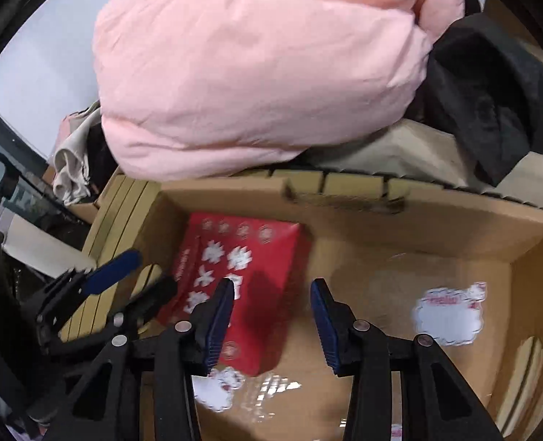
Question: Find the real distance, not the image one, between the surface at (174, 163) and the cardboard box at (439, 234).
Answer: 0.24 m

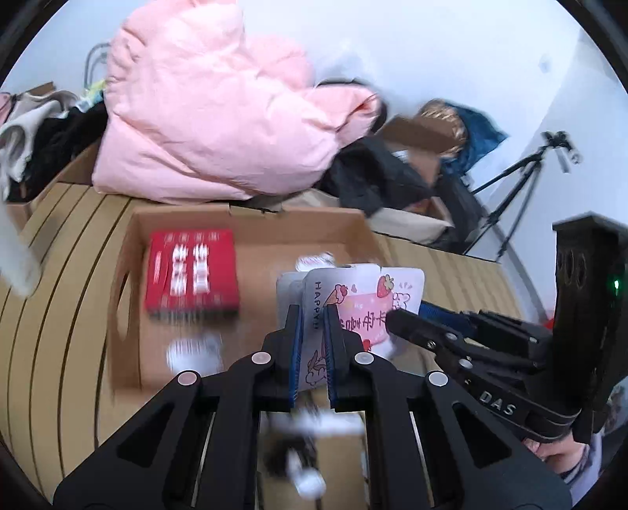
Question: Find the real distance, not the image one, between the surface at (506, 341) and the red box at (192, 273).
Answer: 0.30 m

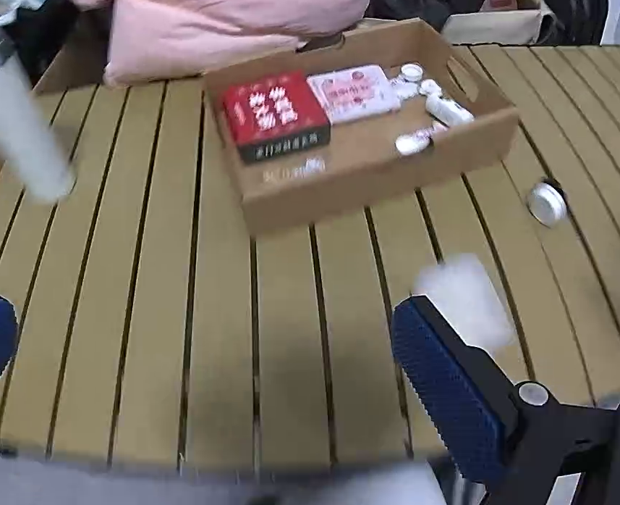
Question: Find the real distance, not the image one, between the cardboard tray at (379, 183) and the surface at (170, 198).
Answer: 0.22 m

